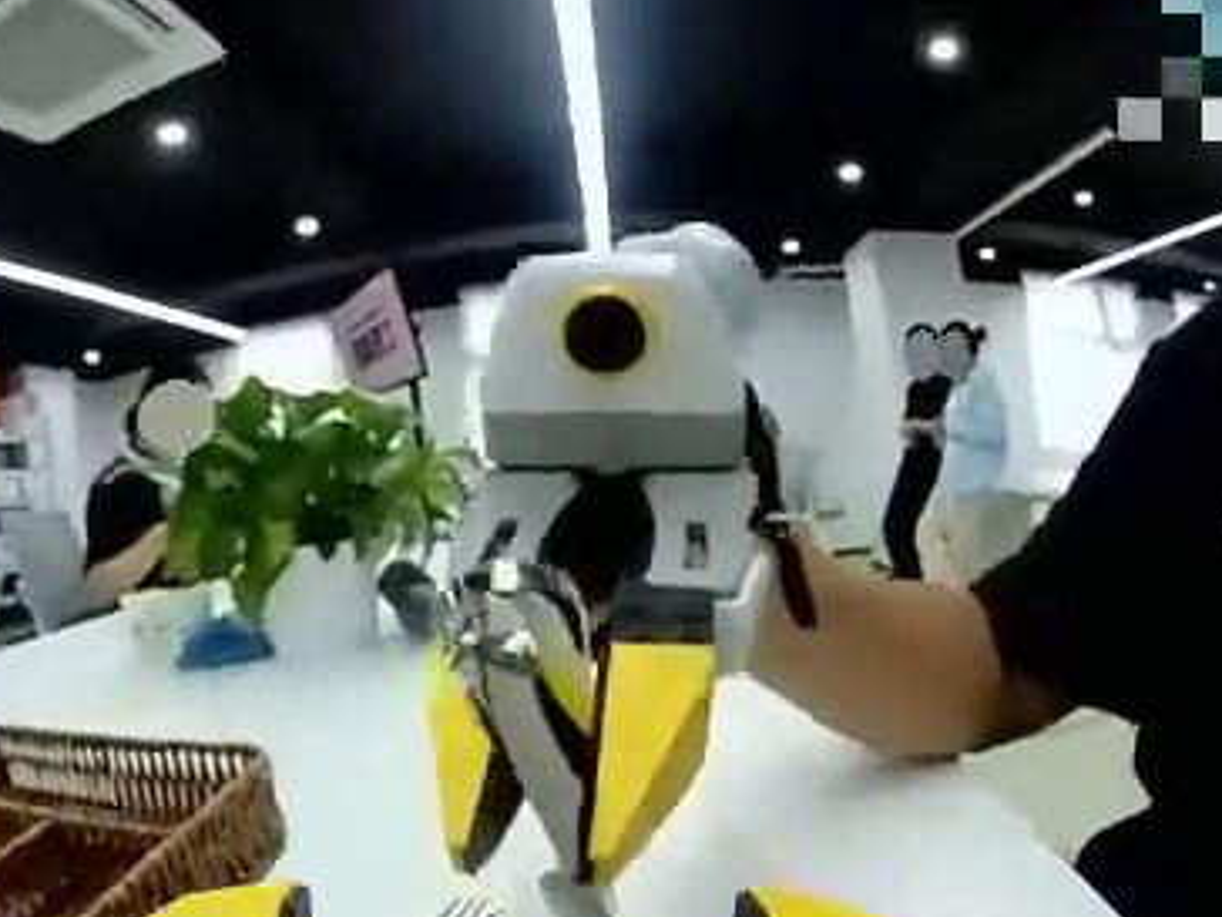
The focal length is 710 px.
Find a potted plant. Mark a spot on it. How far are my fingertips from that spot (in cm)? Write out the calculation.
Where the fingertips would meet: pixel (517, 823), depth: about 12.4 cm
Potted plant: pixel (307, 485), depth: about 68.6 cm
Ahead = object depth - fingertip depth = 68.6 - 12.4 = 56.2 cm
Right of the fingertips: about -22.2 cm
Down from the fingertips: about -11.5 cm
Distance = sqrt(ahead^2 + right^2 + down^2) = sqrt(56.2^2 + (-22.2)^2 + (-11.5)^2) = 61.5 cm
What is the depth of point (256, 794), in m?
0.31
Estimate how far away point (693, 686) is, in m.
0.13
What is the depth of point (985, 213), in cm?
362.3
